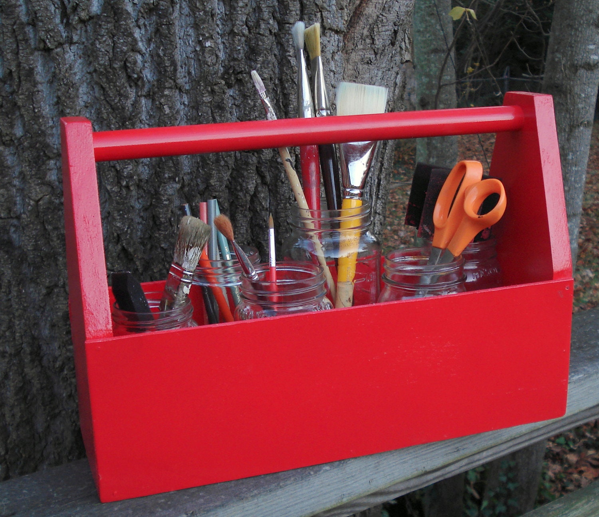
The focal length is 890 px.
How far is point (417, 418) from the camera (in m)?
0.755
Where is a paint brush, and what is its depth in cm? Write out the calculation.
Pixel: (294, 183)
Edges: (253, 70), (334, 298)
Size in pixels = sqrt((334 - 253)^2 + (298 - 70)^2) = 242 px
Actual size: about 21.8 cm
Distance = focal length * actual size / size in pixels = 890 * 21.8 / 242 = 80.2 cm
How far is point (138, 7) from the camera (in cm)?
85.9
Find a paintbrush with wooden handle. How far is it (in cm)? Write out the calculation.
Pixel: (184, 261)
Edges: (169, 308), (197, 218)
Size in pixels = sqrt((197 - 169)^2 + (308 - 218)^2) = 94 px
Actual size: about 7.9 cm
Distance = focal length * actual size / size in pixels = 890 * 7.9 / 94 = 74.8 cm
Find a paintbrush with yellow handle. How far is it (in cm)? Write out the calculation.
Pixel: (353, 181)
Edges: (342, 307), (361, 86)
Size in pixels = sqrt((361 - 342)^2 + (307 - 86)^2) = 222 px
Actual size: about 20.3 cm
Distance = focal length * actual size / size in pixels = 890 * 20.3 / 222 = 81.4 cm
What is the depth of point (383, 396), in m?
0.739
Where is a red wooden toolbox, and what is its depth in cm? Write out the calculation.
Pixel: (323, 351)
Edges: (79, 380), (568, 272)
Size in pixels = sqrt((568 - 79)^2 + (380 - 272)^2) = 501 px
Actual size: about 41.0 cm
Distance = focal length * actual size / size in pixels = 890 * 41.0 / 501 = 72.8 cm
